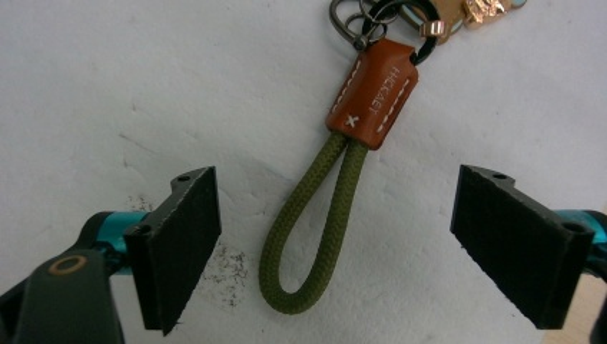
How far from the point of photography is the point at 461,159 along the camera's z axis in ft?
0.41

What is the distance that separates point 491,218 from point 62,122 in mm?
144

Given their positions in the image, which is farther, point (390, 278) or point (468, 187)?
point (390, 278)

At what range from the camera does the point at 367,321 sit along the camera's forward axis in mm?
123

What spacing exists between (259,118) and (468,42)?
0.293 feet

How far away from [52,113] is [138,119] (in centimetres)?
3.0

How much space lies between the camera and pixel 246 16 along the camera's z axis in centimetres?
11.7

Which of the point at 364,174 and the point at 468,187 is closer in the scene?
the point at 468,187

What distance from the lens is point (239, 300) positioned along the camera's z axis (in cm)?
11.9

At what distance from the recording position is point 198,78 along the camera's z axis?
11.6 centimetres

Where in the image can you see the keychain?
(325, 194)

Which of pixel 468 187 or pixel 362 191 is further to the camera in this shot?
pixel 362 191

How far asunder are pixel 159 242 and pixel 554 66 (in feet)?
0.52

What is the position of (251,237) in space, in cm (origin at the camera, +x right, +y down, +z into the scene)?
(-2.0, 2.5, 11.9)

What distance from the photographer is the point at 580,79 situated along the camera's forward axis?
0.13 meters

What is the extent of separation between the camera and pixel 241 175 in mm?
118

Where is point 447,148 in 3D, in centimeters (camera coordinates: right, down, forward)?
(5.8, -0.9, 12.4)

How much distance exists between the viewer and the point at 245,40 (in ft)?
0.39
